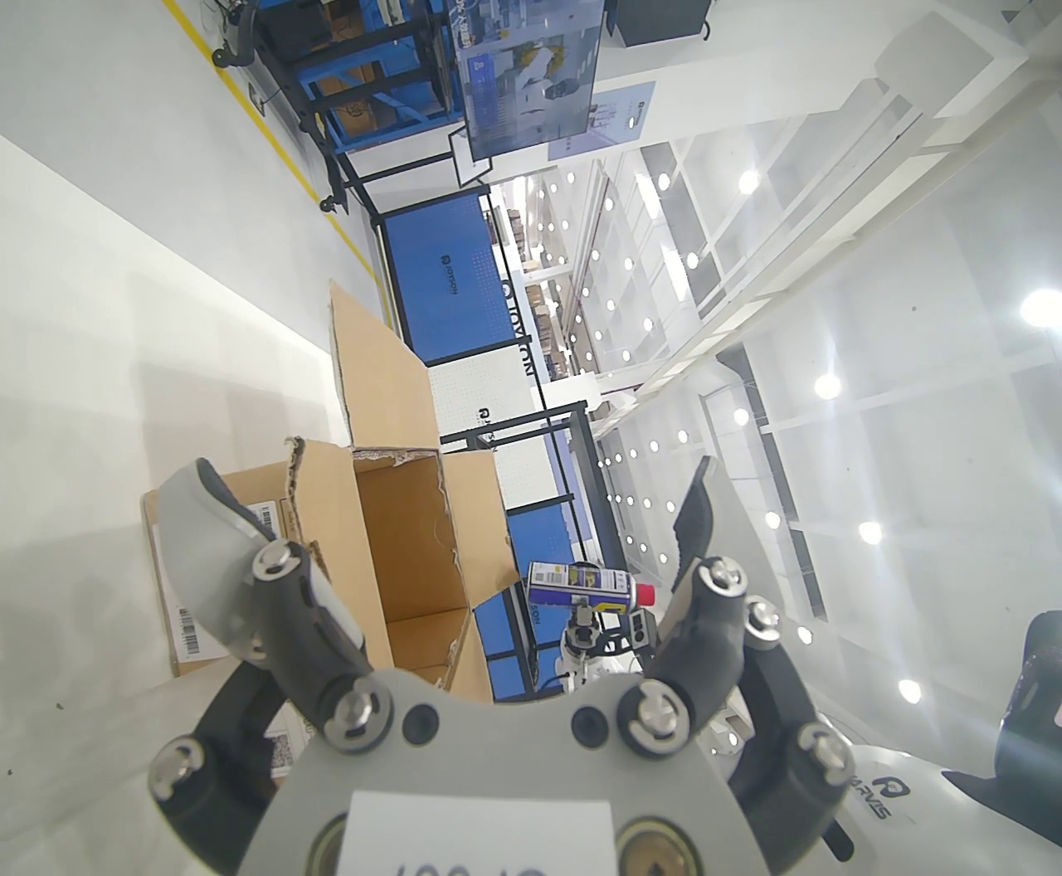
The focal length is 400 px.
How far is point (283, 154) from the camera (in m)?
2.097
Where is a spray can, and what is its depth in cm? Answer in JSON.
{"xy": [551, 582], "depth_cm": 60.0}
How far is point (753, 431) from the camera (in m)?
5.587
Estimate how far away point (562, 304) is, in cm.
632.0
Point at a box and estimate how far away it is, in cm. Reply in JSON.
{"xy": [407, 533], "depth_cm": 56.9}
